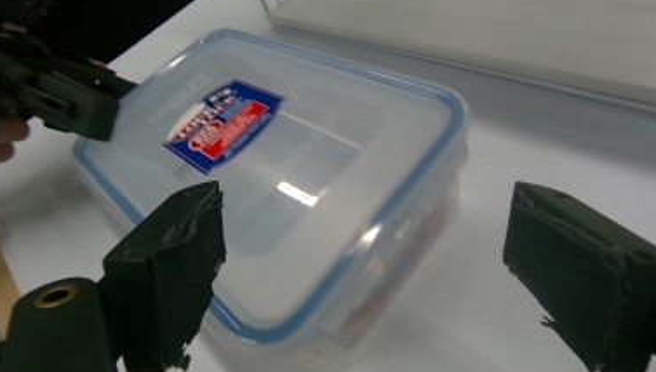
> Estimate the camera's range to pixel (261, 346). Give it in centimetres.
11.7
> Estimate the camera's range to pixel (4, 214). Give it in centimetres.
32.3
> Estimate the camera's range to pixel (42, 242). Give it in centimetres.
28.3
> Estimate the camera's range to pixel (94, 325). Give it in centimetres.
5.6
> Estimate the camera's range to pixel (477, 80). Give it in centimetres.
23.8
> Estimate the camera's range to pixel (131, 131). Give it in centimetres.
20.5
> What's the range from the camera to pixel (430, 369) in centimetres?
15.4
